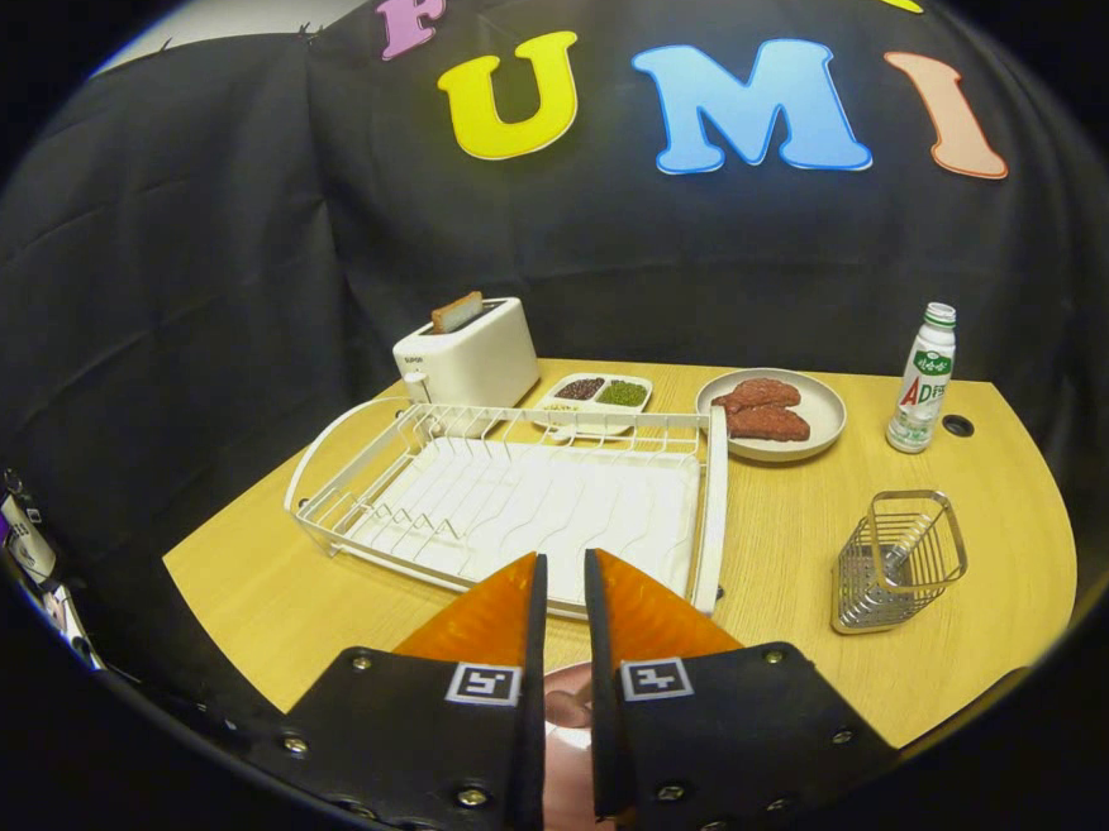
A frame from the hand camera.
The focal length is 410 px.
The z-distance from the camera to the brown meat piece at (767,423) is 461 millimetres.
